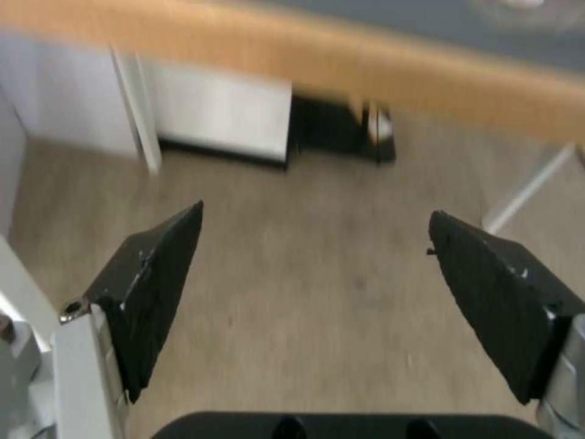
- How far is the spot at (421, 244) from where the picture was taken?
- roughly 36.8 inches
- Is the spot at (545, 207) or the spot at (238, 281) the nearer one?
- the spot at (238, 281)
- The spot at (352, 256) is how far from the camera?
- roughly 34.3 inches
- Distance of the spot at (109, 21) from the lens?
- roughly 6.0 inches
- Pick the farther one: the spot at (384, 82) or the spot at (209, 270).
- the spot at (209, 270)
